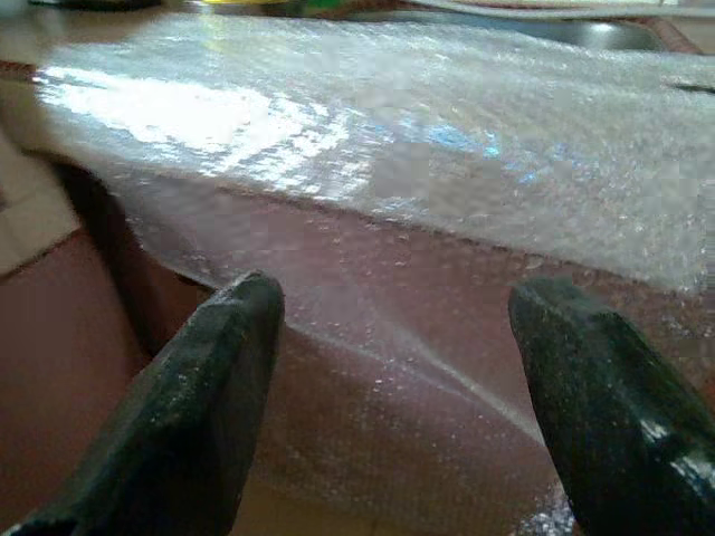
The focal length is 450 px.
What's the 3D distance point x=136, y=163 to point x=244, y=268? Answer: 12.1 centimetres.
how far away is point x=506, y=107 from point x=447, y=260 Answer: 9.9 centimetres.
If I'm looking through this camera, how far away is point x=244, y=268? Answer: 40.2 centimetres.
How far apart are point x=646, y=113 and point x=320, y=279 in real space, point to point? Answer: 24.4 centimetres.
For this image, determine the depth of point x=646, y=113. Answer: 25.0 centimetres.
